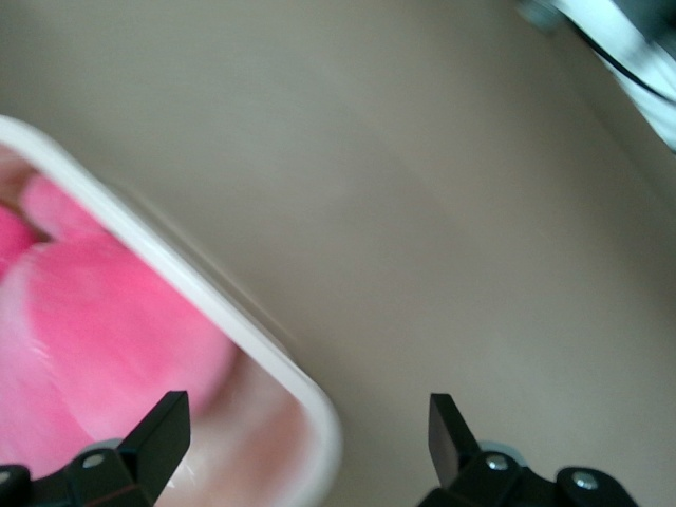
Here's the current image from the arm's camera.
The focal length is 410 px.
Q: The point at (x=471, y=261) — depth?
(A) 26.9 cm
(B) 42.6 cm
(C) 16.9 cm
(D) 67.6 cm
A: (B) 42.6 cm
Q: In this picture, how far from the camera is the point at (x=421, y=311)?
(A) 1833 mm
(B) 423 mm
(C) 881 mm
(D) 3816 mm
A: (B) 423 mm
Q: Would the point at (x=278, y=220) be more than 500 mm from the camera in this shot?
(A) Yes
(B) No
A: (B) No
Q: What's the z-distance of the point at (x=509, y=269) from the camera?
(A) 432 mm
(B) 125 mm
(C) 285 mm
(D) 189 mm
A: (A) 432 mm
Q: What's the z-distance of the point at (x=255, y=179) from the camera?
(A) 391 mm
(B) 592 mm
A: (A) 391 mm
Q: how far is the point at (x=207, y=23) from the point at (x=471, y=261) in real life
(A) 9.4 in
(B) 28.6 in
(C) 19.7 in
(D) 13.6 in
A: (D) 13.6 in
